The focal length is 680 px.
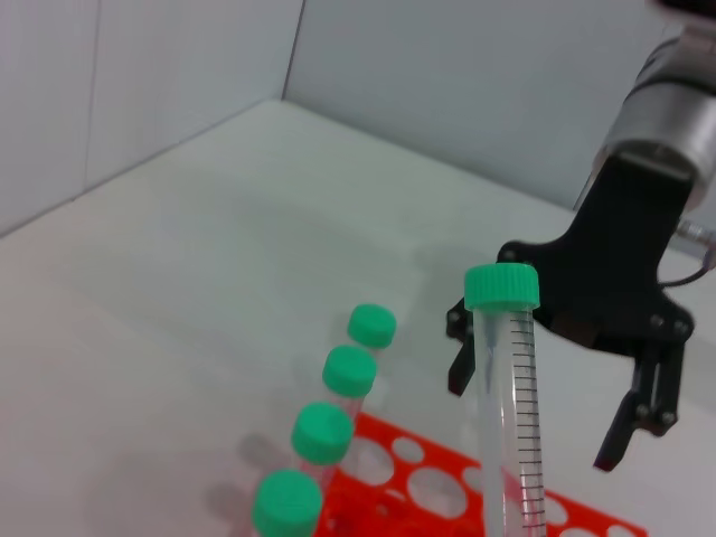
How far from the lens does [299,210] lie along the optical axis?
0.614m

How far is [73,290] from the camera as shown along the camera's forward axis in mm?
436

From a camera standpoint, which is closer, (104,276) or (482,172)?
(104,276)

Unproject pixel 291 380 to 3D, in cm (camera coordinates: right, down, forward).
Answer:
(-3.7, 6.8, 42.5)

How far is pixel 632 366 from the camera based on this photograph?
0.558 meters

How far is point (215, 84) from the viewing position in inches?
26.00

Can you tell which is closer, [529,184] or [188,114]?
[188,114]

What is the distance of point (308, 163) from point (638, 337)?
448 mm

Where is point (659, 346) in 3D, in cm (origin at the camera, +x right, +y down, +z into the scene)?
(14.2, 3.4, 31.5)

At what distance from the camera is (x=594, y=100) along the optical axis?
0.739 meters

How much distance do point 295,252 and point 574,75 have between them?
1.271 feet

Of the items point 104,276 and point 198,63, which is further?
point 198,63

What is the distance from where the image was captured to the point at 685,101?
34.9 centimetres

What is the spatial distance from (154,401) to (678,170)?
11.79 inches

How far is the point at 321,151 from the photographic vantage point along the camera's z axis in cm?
74.1

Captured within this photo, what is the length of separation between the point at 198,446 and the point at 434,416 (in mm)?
153

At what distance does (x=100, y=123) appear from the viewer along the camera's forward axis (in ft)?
1.679
